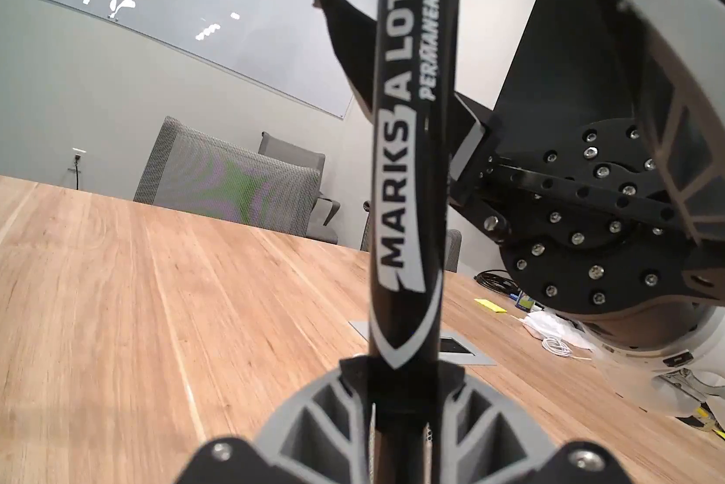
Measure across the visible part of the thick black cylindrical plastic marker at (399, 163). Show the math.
Actual size: about 1.8 cm
Endpoints: (373, 162), (448, 166)
Apparent size = sqrt((448 - 373)^2 + (166 - 162)^2) = 75 px
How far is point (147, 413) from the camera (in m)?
0.305
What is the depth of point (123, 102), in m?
2.094
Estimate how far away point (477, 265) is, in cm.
177.7
